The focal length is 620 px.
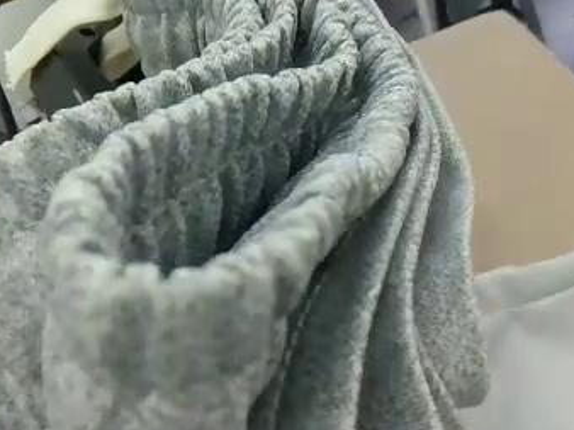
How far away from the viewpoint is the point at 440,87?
0.672m

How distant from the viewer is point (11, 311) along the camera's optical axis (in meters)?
0.082

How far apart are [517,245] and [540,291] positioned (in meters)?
0.051

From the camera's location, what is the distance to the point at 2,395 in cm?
8.2

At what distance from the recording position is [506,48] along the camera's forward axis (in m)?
0.676

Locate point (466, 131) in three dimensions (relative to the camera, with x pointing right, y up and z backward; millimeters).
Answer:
(182, 82, -605)

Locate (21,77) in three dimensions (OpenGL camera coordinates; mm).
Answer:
(-101, 51, -215)

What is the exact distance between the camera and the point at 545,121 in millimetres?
569

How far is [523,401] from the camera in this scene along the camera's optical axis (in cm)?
39.4

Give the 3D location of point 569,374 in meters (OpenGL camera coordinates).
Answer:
(0.197, -0.113, -0.392)

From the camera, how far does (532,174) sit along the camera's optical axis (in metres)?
0.530

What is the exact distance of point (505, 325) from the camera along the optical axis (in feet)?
1.447

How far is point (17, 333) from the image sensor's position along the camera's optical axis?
82mm
